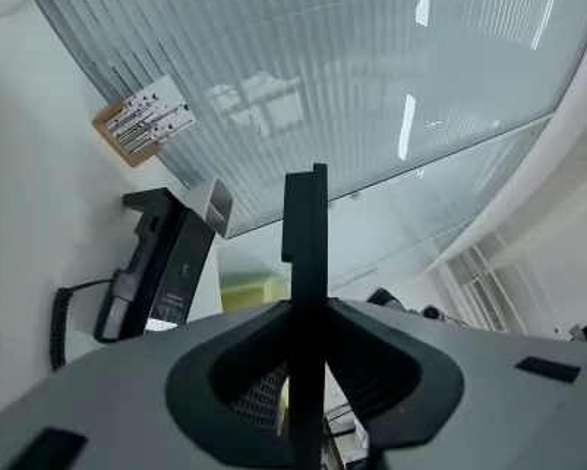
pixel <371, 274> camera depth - 2055 millimetres.
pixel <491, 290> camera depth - 2650 millimetres.
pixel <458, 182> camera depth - 901 millimetres.
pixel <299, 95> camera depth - 385 millimetres.
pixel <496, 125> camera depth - 588 millimetres.
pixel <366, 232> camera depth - 1060 millimetres.
